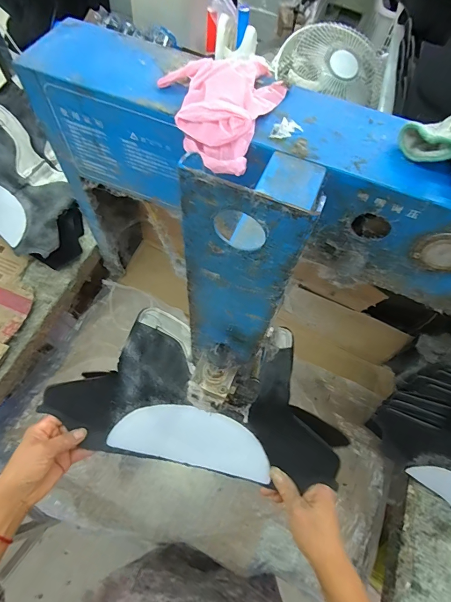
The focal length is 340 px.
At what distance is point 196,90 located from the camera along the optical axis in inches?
13.62

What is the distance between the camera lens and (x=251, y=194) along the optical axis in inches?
5.20

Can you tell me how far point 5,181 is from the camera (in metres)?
0.677

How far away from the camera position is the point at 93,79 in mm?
372

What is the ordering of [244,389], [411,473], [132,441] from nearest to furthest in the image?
1. [244,389]
2. [132,441]
3. [411,473]

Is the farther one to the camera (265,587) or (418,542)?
(265,587)

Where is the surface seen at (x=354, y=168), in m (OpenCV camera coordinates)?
(0.126, -0.129, 0.332)

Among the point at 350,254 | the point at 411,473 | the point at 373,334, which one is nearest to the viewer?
the point at 350,254

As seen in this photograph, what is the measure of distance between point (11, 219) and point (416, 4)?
2.519 ft

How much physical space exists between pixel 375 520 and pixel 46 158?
92.1cm

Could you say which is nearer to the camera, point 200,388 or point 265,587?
point 200,388

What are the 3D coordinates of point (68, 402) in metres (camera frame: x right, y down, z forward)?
(-0.207, 0.134, 0.448)

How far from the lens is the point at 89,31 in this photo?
416mm

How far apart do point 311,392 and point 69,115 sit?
59.8cm

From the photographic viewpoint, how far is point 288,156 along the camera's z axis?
1.104 ft

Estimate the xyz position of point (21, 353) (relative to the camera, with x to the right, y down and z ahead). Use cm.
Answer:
(-35.3, 9.1, 59.1)

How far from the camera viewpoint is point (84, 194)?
53.8cm

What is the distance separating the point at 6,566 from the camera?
92.9 cm

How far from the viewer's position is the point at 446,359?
20.89 inches

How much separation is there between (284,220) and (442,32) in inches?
23.50

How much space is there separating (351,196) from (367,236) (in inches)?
2.42

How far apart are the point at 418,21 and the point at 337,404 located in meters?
0.639

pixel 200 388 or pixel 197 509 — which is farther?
pixel 197 509
